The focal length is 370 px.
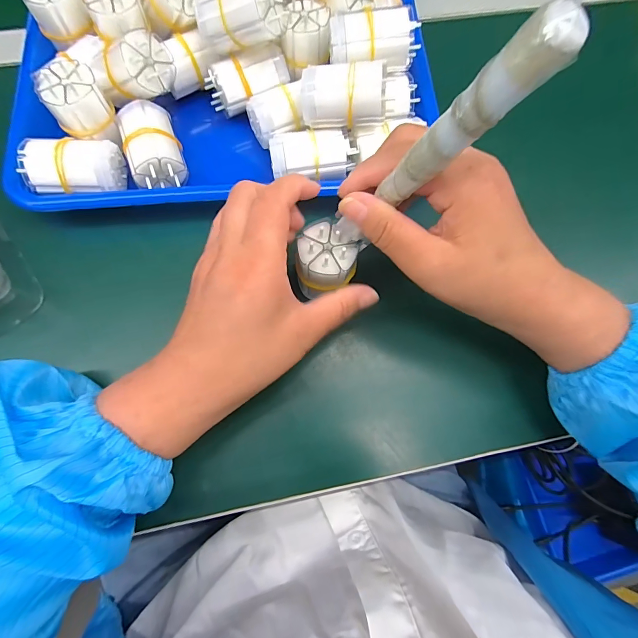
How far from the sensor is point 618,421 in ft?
0.676

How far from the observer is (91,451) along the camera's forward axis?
17.3 centimetres

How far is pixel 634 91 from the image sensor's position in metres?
0.417

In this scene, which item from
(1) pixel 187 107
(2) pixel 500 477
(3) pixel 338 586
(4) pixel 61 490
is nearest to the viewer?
(4) pixel 61 490

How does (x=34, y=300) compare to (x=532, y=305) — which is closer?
(x=532, y=305)

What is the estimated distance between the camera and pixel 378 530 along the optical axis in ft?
0.931

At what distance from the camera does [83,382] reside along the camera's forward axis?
237 millimetres

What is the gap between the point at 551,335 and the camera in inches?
7.87

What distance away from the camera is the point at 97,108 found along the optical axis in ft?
0.844

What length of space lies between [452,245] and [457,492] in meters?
0.346

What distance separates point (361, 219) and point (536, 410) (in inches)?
7.58

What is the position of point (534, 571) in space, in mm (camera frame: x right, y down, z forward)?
(144, 169, 249)

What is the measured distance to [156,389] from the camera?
0.190 metres

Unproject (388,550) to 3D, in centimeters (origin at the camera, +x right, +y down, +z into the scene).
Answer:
(5.0, 16.7, 26.6)

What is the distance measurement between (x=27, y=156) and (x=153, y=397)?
0.205 metres

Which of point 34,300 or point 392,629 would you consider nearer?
point 392,629

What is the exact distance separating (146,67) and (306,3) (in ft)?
0.423

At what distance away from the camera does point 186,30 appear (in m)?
0.289

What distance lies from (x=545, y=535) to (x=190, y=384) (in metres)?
0.543

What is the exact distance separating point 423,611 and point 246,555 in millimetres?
151

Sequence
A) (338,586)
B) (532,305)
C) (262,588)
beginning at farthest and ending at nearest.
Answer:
(262,588), (338,586), (532,305)

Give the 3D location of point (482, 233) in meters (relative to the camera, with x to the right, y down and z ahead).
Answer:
(0.079, -0.042, 0.178)

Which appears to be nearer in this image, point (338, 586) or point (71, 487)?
point (71, 487)
